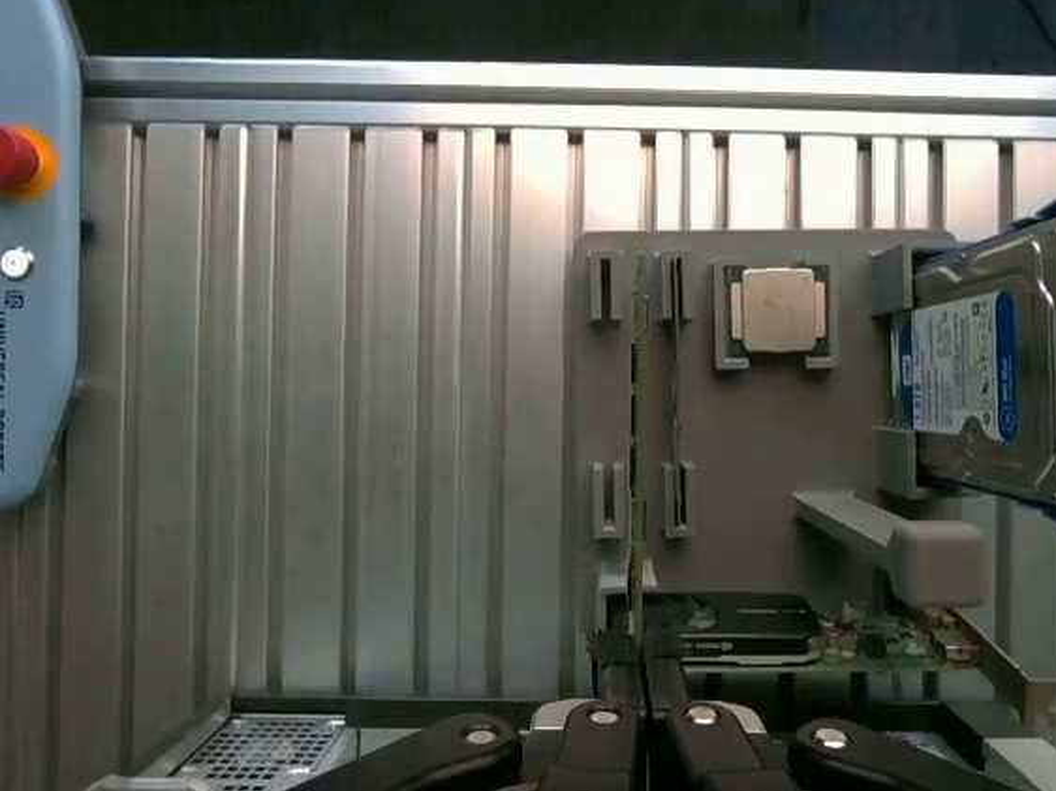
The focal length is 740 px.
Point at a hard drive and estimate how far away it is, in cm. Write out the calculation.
Pixel: (1011, 346)
Edge pixels: (1015, 226), (1023, 500)
Apparent size = sqrt((1023 - 1015)**2 + (500 - 226)**2) = 274 px
True size ~ 10.4 cm
Distance from the camera = focal length * true size / apparent size = 740 * 10.4 / 274 = 28.1 cm
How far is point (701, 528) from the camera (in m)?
0.393
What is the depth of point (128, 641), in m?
0.399
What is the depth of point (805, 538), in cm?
39.5
